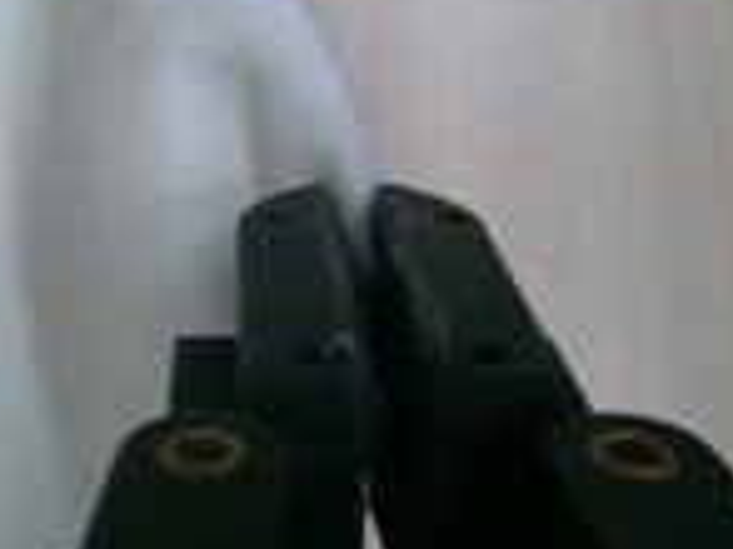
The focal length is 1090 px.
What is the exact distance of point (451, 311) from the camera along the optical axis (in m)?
0.09

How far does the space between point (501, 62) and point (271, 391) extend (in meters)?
0.09

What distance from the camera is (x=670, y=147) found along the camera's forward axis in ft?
0.54

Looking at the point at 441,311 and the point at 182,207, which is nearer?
the point at 441,311

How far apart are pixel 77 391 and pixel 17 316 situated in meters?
0.01

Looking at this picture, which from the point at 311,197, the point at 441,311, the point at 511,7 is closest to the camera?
the point at 441,311

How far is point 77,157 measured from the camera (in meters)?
0.12

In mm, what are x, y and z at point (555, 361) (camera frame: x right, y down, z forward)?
(14, 6, 81)

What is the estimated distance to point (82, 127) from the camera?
125 mm

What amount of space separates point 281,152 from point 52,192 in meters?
0.03

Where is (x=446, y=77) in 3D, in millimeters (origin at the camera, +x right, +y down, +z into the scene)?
(11, -28, 155)

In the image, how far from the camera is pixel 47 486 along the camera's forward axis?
0.13 m

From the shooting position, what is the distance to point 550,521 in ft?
0.24

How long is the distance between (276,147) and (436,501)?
5.2cm

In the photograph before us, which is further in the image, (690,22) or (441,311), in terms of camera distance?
(690,22)

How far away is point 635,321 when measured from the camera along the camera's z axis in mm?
162

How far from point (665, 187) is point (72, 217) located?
0.285 ft

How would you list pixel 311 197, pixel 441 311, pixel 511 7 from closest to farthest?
1. pixel 441 311
2. pixel 311 197
3. pixel 511 7

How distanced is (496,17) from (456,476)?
3.64 inches

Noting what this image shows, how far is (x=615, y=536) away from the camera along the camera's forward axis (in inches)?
2.61

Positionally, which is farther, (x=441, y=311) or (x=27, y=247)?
(x=27, y=247)

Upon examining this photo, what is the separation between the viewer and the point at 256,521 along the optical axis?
0.213 ft

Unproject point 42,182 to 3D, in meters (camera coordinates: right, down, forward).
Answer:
(-0.039, -0.011, 0.128)
